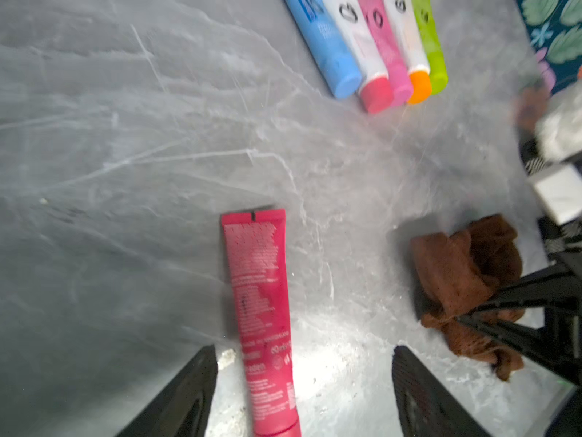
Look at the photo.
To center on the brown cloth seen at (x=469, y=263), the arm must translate right.
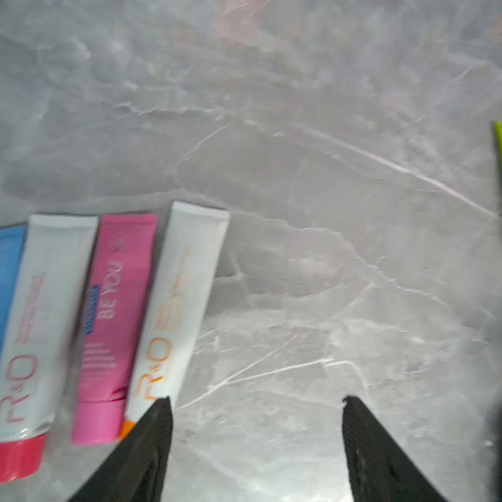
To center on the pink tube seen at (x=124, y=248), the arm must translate left.
